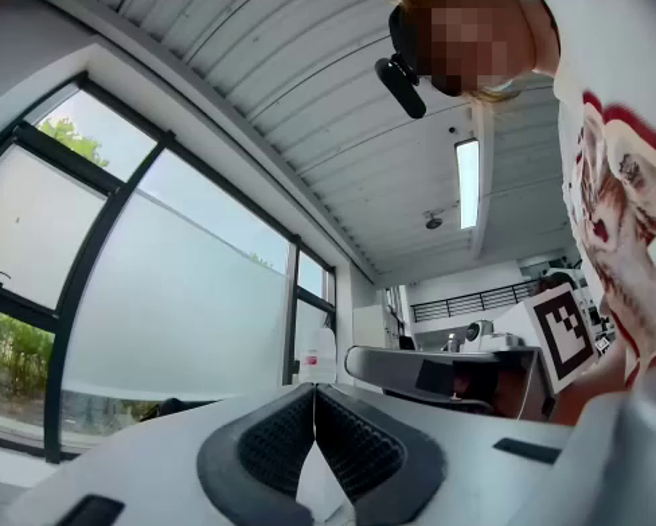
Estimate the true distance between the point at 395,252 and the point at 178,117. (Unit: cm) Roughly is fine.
About 358 cm.
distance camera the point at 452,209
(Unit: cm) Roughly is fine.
That's 268 cm.
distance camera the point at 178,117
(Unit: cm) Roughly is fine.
119 cm from the camera.
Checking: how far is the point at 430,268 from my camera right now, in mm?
4064 mm.
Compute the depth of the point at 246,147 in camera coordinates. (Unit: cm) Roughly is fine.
It's roughly 165 cm from the lens.
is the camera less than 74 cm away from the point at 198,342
no
